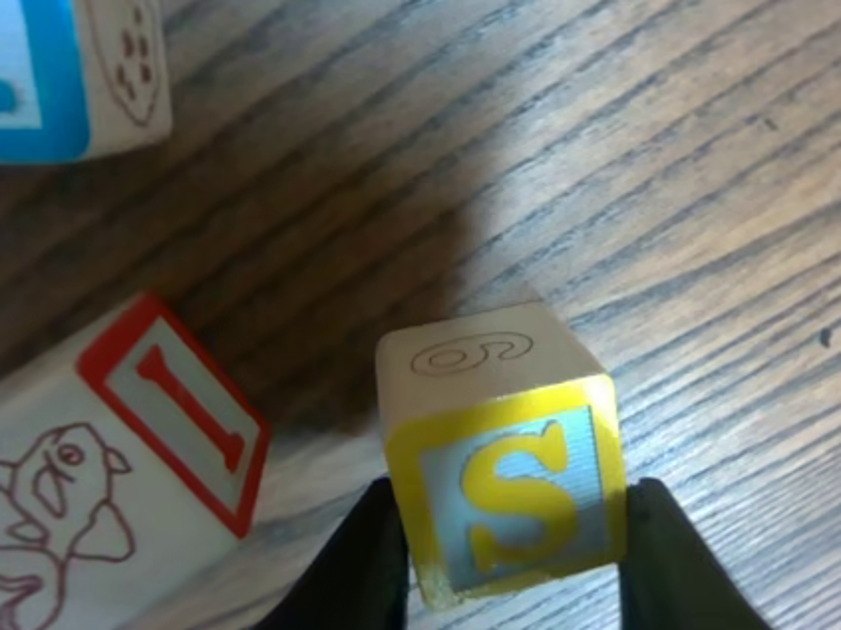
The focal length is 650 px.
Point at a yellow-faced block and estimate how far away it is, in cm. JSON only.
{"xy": [496, 388], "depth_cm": 8.2}
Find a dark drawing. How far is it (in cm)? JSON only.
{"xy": [54, 485], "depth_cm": 7.1}
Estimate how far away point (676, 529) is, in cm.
7.6
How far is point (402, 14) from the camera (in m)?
0.093
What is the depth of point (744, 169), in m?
0.111
